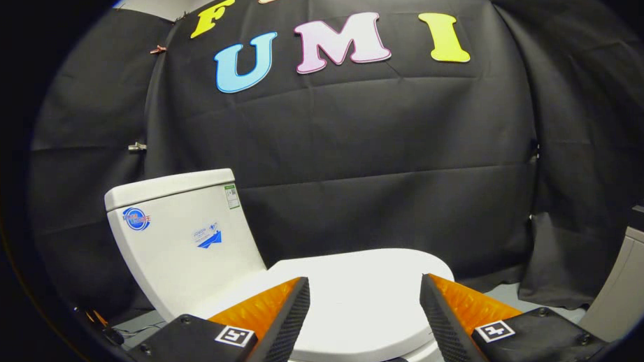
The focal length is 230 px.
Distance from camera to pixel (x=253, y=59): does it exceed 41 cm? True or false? true
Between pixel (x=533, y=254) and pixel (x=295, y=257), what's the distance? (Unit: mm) 1030 mm
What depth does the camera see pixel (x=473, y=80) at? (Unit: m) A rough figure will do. 0.64 m
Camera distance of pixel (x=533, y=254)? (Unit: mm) 613 mm
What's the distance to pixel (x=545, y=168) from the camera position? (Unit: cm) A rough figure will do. 58 cm
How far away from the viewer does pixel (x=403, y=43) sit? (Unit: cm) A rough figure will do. 69 cm
